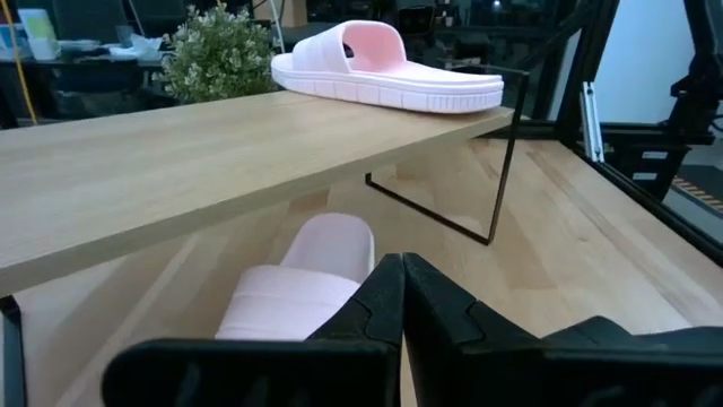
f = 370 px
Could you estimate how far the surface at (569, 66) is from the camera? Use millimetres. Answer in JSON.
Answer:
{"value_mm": 672}
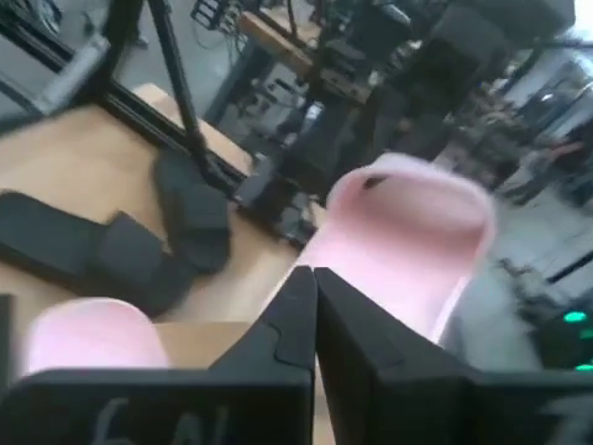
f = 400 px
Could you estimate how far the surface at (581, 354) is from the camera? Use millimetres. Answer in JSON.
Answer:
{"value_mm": 2970}
